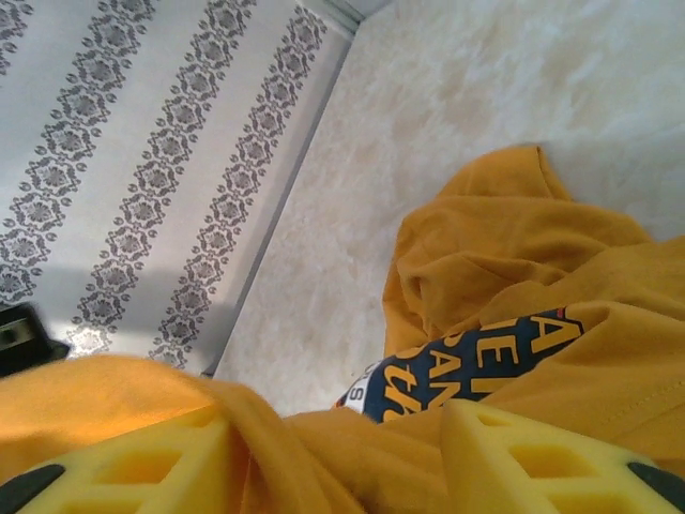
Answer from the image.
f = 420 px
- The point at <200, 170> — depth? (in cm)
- About 74.1 cm
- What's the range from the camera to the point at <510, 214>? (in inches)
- About 10.3 in
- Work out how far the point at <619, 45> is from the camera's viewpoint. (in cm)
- About 28.1 cm
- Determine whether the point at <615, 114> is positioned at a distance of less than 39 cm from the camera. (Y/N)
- Y
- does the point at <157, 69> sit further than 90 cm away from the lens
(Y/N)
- N
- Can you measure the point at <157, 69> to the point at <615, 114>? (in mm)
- About 673 mm
